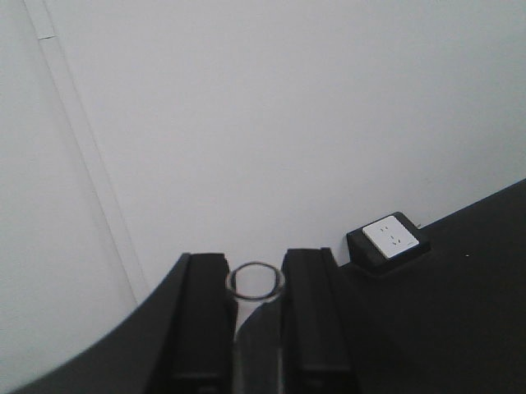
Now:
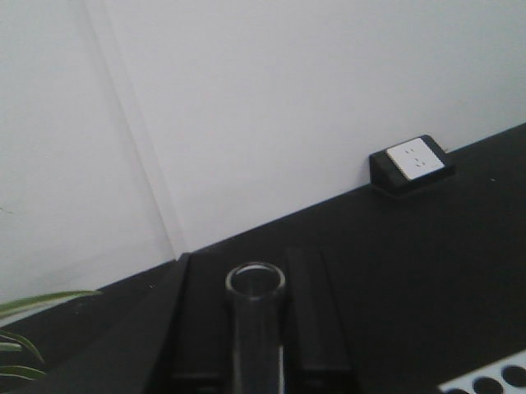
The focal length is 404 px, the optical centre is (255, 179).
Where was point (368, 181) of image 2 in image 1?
[348, 260]
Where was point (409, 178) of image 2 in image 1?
[387, 256]
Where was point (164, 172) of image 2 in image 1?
[142, 263]
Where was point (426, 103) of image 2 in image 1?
[395, 182]
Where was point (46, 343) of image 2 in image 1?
out of view
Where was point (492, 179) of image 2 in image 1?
[466, 254]
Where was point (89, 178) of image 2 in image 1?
[64, 275]
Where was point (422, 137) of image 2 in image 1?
[394, 214]
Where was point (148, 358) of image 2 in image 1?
on the gripper
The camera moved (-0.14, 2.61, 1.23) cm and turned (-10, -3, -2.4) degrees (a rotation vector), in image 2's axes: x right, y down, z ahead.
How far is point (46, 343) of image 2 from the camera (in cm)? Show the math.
In image 1: out of view, so can't triangulate
Estimated depth ~ 65.3 cm
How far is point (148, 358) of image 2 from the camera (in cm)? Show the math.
In image 1: it moves with the camera, so can't triangulate
Estimated depth ~ 7.2 cm
